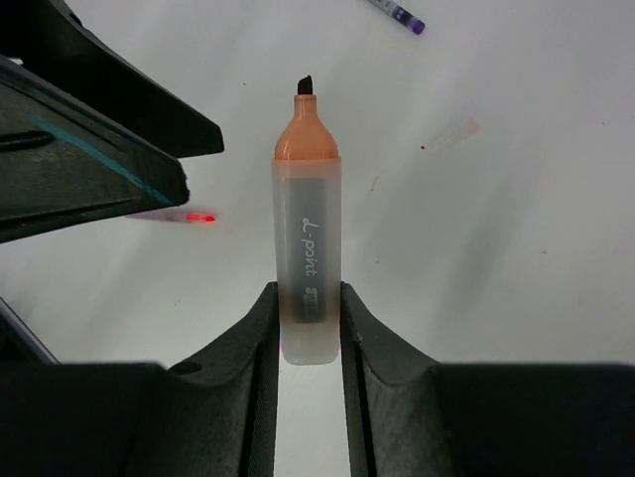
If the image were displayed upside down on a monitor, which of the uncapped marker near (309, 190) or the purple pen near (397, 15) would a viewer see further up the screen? the uncapped marker
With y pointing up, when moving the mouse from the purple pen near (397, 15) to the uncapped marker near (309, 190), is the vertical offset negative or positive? negative
